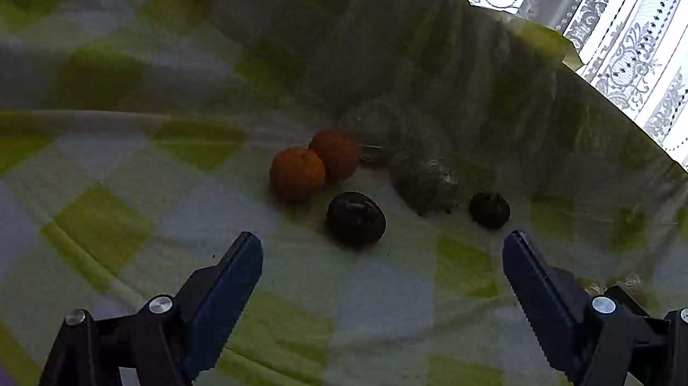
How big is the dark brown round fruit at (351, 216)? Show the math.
True size ≈ 4.0 cm
Opposite edges: (333, 198), (376, 241)
Size in pixels = √((376 − 333)² + (241 − 198)²) = 61 px
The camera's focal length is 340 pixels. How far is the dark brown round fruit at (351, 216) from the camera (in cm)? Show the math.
Distance = focal length × true size ÷ size in pixels = 340 × 4.0 ÷ 61 = 22.3 cm
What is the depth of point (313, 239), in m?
0.208
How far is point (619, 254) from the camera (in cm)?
30.9
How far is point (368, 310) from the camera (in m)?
0.180
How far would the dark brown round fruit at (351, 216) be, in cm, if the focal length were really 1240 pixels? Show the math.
Distance = focal length × true size ÷ size in pixels = 1240 × 4.0 ÷ 61 = 81.3 cm
